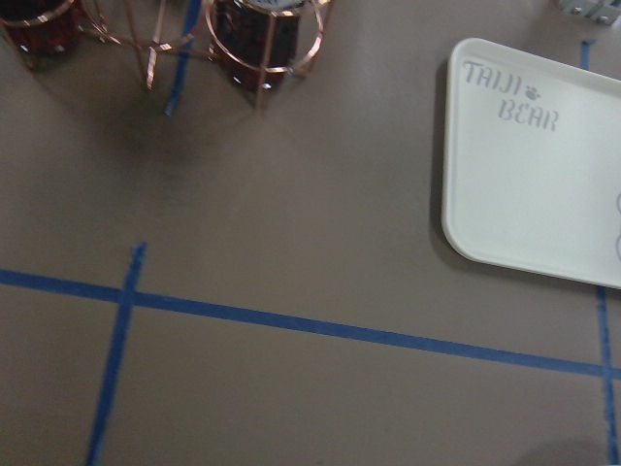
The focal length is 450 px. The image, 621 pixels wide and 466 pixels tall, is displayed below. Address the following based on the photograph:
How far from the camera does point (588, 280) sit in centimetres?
40.2

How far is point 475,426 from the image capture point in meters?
0.357

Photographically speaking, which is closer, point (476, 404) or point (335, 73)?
point (476, 404)

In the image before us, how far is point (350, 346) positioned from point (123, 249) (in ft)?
0.616

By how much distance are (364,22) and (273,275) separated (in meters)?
0.261

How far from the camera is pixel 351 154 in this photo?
1.295 ft

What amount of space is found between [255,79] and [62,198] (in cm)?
17.6

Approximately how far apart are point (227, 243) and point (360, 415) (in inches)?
6.53

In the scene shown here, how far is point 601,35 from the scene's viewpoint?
496 mm

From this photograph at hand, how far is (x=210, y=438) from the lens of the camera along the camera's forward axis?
316 mm

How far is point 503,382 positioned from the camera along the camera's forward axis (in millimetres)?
371

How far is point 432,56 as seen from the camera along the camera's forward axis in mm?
439

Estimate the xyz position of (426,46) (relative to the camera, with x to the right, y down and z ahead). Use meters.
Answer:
(0.113, -0.185, 0.441)

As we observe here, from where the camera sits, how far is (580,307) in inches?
15.90

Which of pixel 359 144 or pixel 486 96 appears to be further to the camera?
pixel 486 96

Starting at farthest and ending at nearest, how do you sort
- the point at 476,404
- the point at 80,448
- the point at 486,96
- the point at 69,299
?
the point at 486,96 → the point at 476,404 → the point at 69,299 → the point at 80,448

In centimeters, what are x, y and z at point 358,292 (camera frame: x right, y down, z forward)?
(3.8, 4.6, 36.5)

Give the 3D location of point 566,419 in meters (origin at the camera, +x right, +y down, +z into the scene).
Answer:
(0.212, 0.153, 0.374)

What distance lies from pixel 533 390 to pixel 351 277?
0.179m

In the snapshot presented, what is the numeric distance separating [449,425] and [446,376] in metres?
0.037

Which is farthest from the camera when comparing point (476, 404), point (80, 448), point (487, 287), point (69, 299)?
point (487, 287)

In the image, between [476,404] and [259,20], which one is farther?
[476,404]

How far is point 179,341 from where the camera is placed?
0.328 meters
